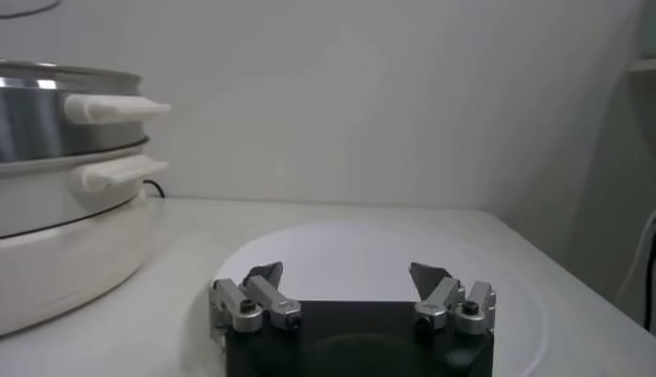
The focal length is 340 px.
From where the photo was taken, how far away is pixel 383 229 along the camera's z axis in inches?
19.08

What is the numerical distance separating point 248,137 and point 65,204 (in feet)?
1.237

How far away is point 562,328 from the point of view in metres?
0.323

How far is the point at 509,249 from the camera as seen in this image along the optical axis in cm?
49.7

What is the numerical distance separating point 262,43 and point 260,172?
0.236m

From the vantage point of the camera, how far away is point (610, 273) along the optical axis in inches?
27.61

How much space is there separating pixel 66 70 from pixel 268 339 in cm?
28.3

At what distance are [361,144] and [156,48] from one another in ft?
1.367

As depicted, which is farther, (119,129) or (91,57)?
(91,57)

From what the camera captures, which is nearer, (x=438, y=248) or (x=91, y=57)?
(x=438, y=248)

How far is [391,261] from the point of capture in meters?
0.441

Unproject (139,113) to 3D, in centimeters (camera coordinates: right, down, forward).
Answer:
(-17.8, -7.1, 31.0)

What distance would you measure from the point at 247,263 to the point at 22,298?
191 millimetres

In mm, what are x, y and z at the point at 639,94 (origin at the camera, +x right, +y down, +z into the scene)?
(556, -172, 603)

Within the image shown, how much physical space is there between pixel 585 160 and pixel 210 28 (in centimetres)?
74.3

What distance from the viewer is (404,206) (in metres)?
0.670

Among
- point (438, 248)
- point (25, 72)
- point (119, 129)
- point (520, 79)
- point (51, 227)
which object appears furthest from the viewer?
point (520, 79)

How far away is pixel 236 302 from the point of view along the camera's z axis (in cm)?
15.1

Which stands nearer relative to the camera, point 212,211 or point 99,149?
point 99,149

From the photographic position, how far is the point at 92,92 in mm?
295

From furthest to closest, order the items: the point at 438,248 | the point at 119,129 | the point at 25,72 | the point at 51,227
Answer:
the point at 438,248 → the point at 119,129 → the point at 51,227 → the point at 25,72

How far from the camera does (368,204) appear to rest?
669 mm

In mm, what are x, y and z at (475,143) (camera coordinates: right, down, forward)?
(272, -87, 635)
